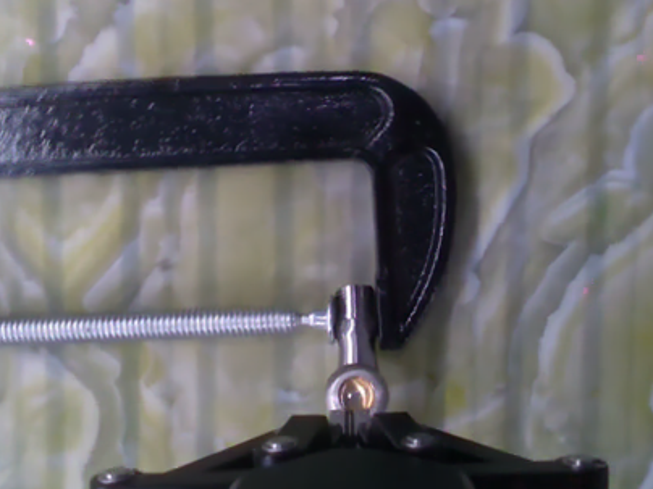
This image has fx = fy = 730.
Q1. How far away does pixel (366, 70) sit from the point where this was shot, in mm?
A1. Pixel (366, 70) sits 364 millimetres from the camera.

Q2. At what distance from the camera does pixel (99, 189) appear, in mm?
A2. Along the camera's viewing axis, pixel (99, 189) is 381 millimetres out.

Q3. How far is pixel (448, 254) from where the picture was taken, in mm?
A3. Along the camera's viewing axis, pixel (448, 254) is 356 millimetres out.

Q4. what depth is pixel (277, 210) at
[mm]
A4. Seen from the camera, pixel (277, 210) lies at a depth of 375 millimetres.

